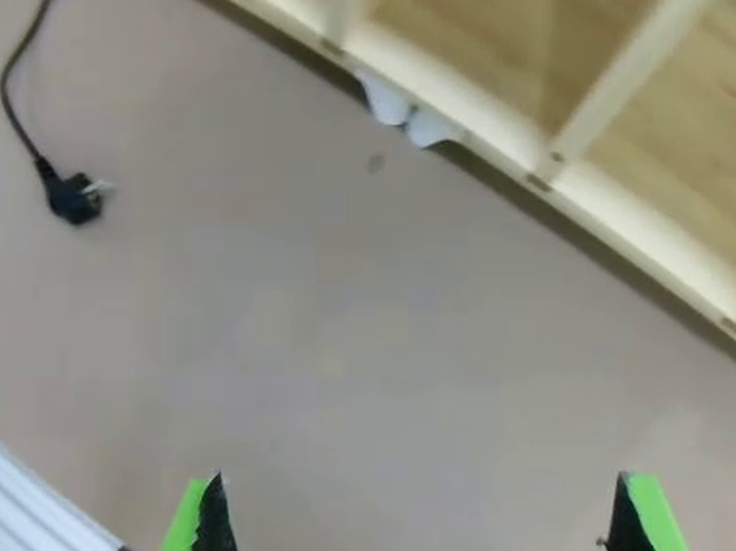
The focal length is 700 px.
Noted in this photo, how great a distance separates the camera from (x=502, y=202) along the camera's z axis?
1.853 feet

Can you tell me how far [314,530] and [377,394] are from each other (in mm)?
112

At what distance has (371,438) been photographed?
50.3 cm

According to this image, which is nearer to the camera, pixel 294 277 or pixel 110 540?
pixel 294 277

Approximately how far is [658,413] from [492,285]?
0.175 metres

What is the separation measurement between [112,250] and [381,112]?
244mm

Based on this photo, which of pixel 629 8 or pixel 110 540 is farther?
pixel 110 540

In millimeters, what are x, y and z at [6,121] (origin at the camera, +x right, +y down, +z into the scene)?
(-314, -135, 539)

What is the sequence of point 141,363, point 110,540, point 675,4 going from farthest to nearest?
point 110,540 → point 141,363 → point 675,4

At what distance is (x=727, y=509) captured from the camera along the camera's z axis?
512mm

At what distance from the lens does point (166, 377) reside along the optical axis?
499 mm

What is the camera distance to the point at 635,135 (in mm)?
517

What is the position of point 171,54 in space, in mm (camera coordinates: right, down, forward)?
(-172, -192, 570)

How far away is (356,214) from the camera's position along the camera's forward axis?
549mm

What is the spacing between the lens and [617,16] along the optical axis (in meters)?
0.541

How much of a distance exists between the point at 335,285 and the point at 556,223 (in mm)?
192

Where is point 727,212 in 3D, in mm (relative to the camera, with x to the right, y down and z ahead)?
(290, -54, 511)

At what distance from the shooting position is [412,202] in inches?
21.91

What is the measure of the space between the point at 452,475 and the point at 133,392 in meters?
0.246

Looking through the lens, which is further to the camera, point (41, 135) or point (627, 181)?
point (41, 135)

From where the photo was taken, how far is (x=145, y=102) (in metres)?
0.556

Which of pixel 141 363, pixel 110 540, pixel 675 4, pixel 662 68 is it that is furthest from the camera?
pixel 110 540

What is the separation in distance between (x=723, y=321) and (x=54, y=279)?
525mm
